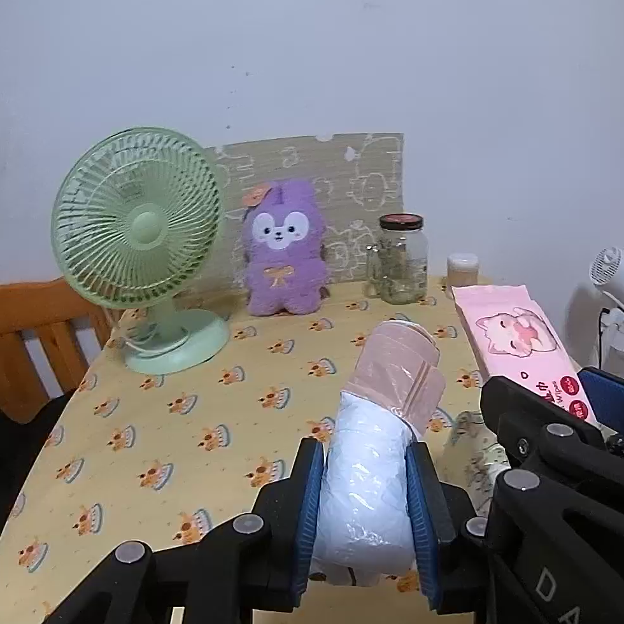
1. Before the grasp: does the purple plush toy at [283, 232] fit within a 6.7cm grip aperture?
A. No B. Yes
A
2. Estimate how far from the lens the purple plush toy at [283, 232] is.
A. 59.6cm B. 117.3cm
A
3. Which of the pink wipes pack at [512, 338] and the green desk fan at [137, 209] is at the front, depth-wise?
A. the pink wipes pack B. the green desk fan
A
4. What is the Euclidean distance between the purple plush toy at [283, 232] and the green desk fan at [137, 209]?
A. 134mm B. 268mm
B
